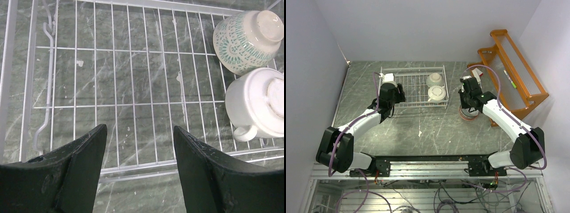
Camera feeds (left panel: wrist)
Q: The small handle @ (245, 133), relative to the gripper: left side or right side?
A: Right.
